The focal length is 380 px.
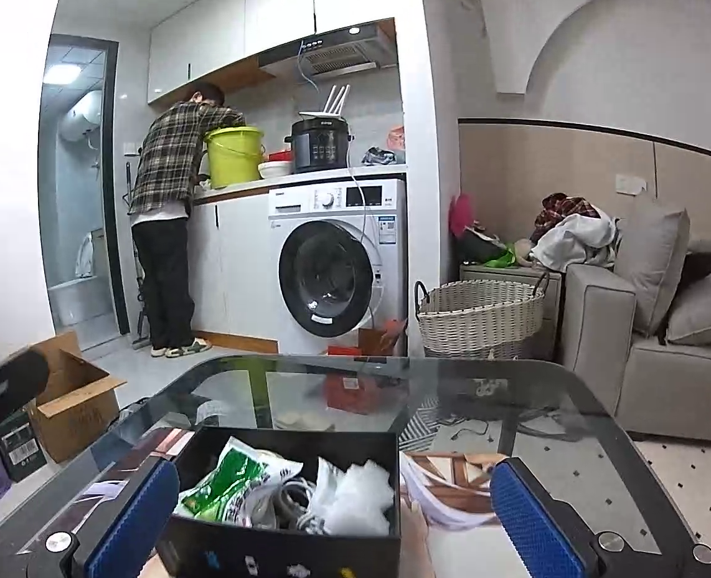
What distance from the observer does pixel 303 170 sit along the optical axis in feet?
5.399

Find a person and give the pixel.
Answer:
(174, 223)

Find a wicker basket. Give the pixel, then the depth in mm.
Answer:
(479,316), 1125 mm

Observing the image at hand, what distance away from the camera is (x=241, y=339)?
6.476ft

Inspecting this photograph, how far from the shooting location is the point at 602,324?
986mm

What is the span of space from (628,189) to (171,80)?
268.5 centimetres

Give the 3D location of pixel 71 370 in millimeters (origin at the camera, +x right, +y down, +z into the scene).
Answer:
(-1094, 269, 1153)

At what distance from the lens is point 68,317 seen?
8.791 feet

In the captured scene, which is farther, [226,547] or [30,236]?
[30,236]

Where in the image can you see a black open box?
[292, 565]

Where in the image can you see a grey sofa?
[691, 354]

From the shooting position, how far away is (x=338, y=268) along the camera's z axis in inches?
61.86

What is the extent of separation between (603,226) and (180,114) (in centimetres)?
208.7

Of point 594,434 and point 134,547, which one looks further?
point 594,434

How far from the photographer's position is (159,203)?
1.726 m

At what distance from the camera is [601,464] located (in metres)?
0.343

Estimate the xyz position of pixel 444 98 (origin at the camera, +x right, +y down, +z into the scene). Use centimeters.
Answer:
(38.0, -82.7, 146.5)

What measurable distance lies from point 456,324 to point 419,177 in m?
0.590

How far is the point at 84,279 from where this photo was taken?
2.816 meters

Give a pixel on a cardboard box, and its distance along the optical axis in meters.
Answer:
[75,397], 0.937 meters

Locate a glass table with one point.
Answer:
(597, 422)

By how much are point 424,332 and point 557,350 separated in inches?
25.60

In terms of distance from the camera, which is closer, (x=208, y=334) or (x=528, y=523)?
(x=528, y=523)
